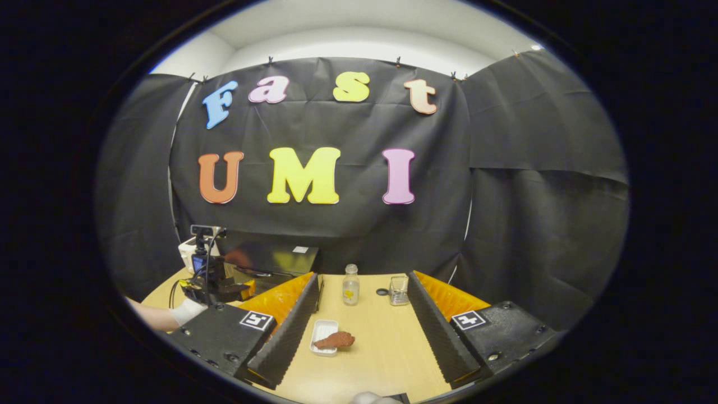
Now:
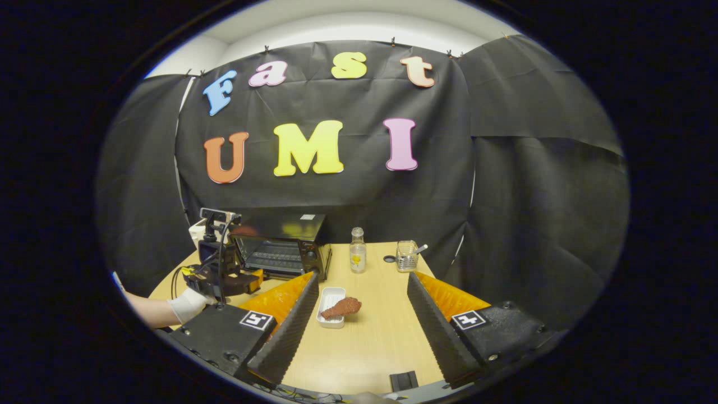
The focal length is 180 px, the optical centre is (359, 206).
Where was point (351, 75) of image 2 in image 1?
[353, 98]
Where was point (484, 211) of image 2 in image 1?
[479, 243]
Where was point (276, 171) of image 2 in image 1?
[269, 198]
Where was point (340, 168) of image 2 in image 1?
[335, 199]
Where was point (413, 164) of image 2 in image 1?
[409, 197]
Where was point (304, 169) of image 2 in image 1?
[298, 198]
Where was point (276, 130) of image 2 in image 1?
[272, 153]
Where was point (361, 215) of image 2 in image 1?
[355, 247]
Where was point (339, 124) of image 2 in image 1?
[336, 152]
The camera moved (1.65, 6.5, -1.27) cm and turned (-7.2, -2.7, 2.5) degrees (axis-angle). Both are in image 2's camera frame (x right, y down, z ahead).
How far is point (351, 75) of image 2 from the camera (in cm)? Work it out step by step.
Same point in image 1: (353, 98)
Lens distortion: too large to triangulate
Depth by eye ≈ 71.4 cm
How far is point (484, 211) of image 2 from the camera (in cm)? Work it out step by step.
Same point in image 1: (479, 243)
Lens distortion: too large to triangulate
Depth by eye ≈ 78.3 cm
